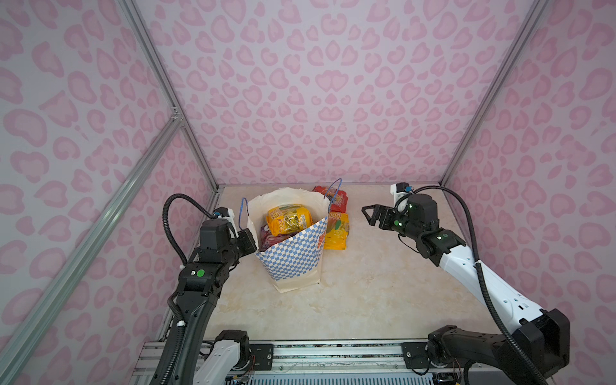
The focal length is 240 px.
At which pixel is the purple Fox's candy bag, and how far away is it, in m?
(267, 239), 0.869 m
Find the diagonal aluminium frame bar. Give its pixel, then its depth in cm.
(77, 261), 53.0 cm
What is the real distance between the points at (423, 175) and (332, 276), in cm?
72.1
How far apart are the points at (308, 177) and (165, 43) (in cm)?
74.0
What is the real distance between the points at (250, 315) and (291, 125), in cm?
75.2
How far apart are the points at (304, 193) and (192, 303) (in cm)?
51.0
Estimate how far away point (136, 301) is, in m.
0.74
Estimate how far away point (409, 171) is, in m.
1.22
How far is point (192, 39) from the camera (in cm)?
77.8
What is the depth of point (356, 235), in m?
1.05
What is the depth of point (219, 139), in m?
1.05
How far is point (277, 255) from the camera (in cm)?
72.1
